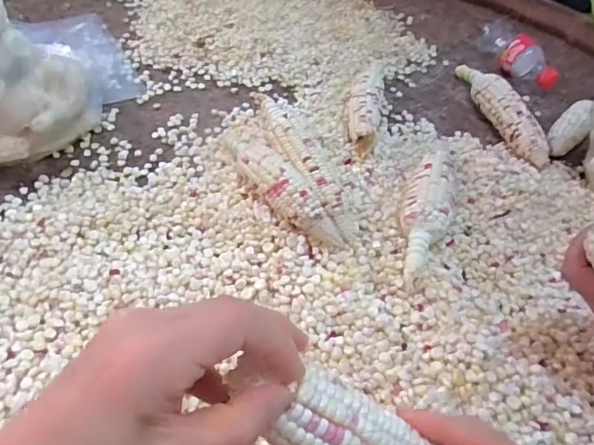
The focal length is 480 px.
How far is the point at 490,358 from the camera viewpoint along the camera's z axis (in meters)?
0.41

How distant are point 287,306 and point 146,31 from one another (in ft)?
1.79

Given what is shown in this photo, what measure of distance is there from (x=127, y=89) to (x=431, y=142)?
1.392ft

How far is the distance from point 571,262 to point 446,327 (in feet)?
0.41

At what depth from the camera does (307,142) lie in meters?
0.53

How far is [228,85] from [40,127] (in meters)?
0.27

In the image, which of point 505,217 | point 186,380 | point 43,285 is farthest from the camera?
point 505,217

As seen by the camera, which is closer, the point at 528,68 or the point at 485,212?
the point at 485,212

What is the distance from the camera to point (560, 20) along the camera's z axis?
0.85m

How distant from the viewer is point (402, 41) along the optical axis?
838 millimetres

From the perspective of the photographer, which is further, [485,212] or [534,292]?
[485,212]

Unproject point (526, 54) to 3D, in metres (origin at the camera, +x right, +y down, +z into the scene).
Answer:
(0.386, -0.283, 0.814)

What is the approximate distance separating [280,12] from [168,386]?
0.80m

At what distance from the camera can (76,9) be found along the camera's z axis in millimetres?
807

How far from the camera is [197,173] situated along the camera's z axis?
0.56m

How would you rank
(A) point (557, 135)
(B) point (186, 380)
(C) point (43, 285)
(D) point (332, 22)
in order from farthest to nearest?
1. (D) point (332, 22)
2. (A) point (557, 135)
3. (C) point (43, 285)
4. (B) point (186, 380)

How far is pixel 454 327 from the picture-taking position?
1.422 ft

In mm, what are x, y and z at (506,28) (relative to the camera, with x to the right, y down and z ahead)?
(379, -350, 874)

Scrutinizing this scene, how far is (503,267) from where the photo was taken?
0.51m

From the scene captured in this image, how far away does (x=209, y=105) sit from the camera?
66.2 centimetres

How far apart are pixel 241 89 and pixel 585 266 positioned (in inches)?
19.74

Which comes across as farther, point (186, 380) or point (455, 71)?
point (455, 71)

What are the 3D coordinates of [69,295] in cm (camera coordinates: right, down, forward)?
(-20.4, 6.6, 43.4)
